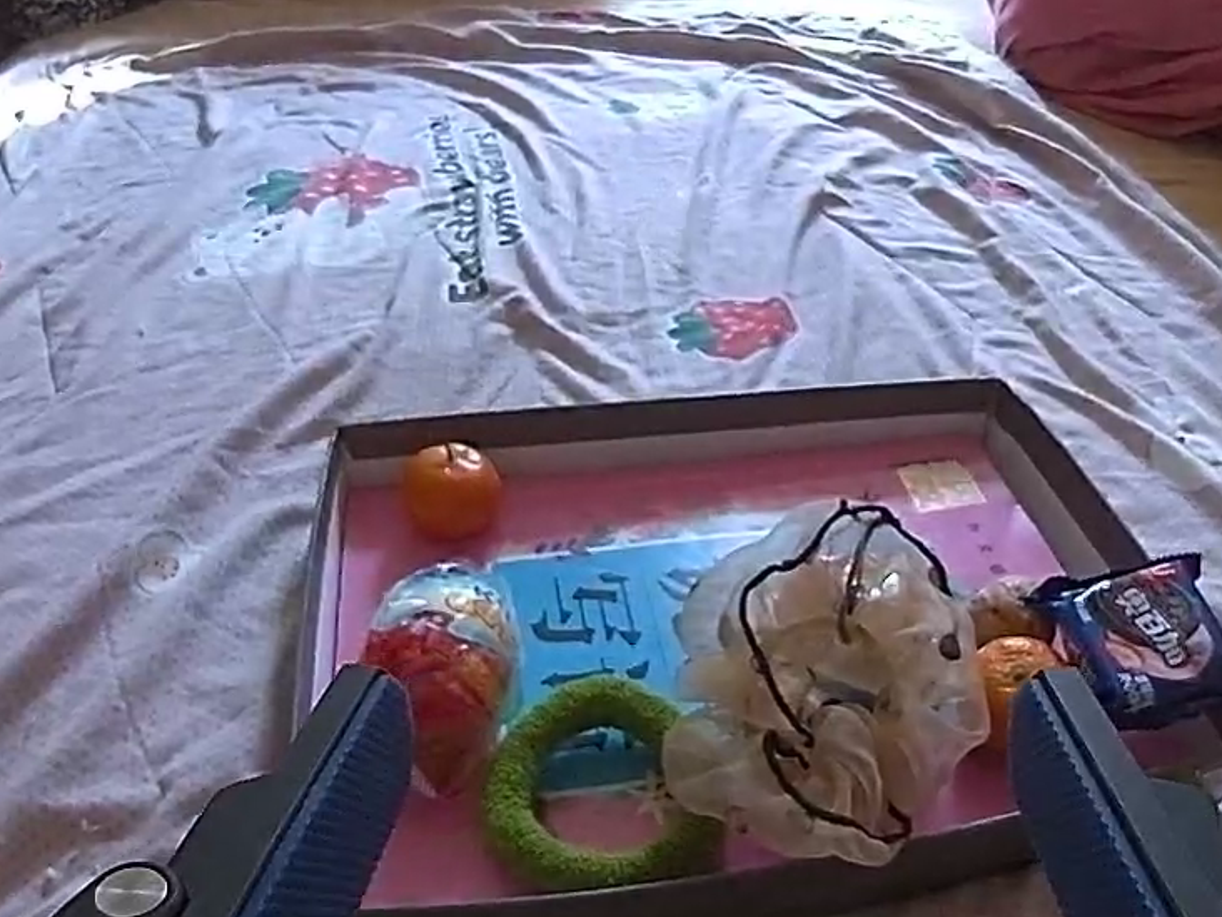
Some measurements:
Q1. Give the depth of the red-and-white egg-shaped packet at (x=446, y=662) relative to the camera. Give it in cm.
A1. 28.7 cm

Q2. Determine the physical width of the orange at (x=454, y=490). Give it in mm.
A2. 41 mm

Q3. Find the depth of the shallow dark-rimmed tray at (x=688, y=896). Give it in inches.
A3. 10.0 in

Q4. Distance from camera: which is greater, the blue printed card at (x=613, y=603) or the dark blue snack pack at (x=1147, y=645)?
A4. the blue printed card

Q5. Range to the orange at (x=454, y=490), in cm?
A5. 39.0 cm

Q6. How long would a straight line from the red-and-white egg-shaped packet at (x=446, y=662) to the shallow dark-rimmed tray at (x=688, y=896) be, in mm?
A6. 96 mm

